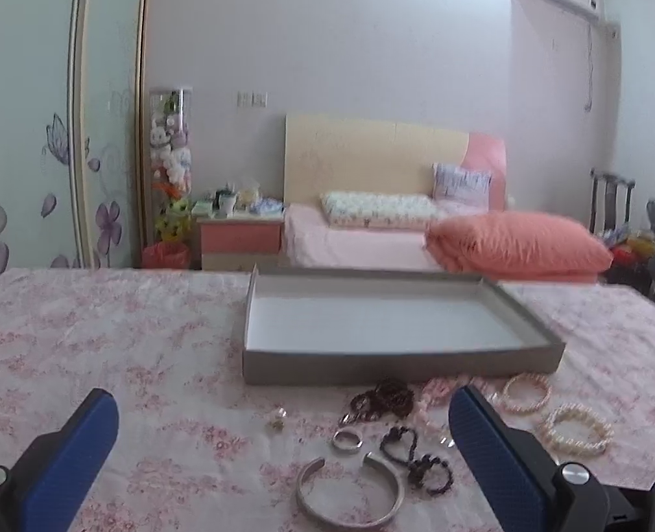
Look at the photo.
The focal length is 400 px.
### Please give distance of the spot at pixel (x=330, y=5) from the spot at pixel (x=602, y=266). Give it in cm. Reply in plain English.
The distance separating the spot at pixel (x=330, y=5) and the spot at pixel (x=602, y=266) is roughly 203.6 centimetres.

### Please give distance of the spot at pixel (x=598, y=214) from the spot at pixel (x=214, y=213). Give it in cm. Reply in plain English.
The distance separating the spot at pixel (x=598, y=214) and the spot at pixel (x=214, y=213) is roughly 254.2 centimetres.

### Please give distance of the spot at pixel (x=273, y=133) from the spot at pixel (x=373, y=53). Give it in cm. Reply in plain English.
The distance separating the spot at pixel (x=273, y=133) and the spot at pixel (x=373, y=53) is roughly 80.5 centimetres.

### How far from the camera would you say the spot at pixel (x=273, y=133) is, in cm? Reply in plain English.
The spot at pixel (x=273, y=133) is at a depth of 228.0 centimetres.

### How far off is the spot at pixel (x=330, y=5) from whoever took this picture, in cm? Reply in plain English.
The camera sees the spot at pixel (x=330, y=5) at a depth of 206.1 centimetres.

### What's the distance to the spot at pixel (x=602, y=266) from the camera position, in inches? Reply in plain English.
The spot at pixel (x=602, y=266) is at a depth of 53.4 inches.

